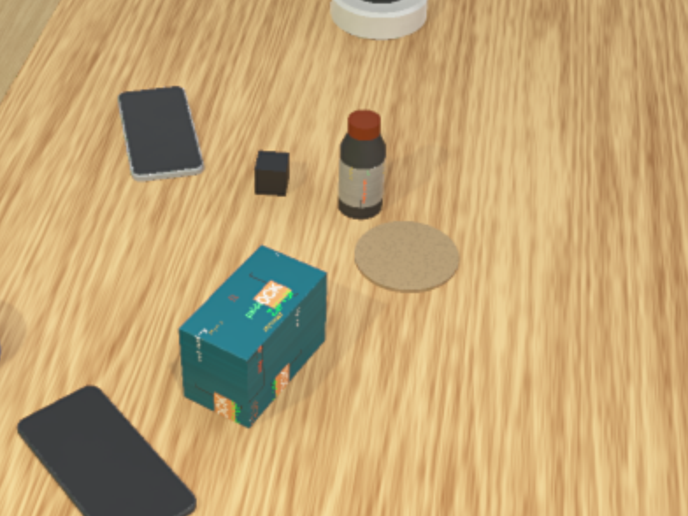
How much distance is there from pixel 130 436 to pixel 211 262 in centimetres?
21.9

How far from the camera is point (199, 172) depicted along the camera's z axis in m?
1.211

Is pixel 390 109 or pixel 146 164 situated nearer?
pixel 146 164

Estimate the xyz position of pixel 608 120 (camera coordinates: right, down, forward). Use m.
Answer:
(0.272, -0.142, 1.302)

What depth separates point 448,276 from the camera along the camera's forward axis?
1108mm

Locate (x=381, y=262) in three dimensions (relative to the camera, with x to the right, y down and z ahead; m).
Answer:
(0.034, 0.004, 1.119)

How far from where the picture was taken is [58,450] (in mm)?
938

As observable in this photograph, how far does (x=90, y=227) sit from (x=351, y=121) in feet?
0.863

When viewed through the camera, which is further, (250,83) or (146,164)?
(250,83)

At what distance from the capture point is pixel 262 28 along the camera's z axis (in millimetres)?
1417

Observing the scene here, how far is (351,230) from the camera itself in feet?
3.796

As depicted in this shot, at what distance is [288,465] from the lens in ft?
3.104

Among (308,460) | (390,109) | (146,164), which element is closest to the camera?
(308,460)

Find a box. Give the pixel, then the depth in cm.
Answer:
(253, 336), 93.8 cm

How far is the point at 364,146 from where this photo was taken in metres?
1.119

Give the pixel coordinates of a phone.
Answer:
(160, 134)

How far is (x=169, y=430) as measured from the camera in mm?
968

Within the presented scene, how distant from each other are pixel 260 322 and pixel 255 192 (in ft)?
0.877

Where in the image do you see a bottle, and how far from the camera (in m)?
[362,165], 1.127 m

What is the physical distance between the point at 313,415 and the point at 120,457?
15.7 centimetres
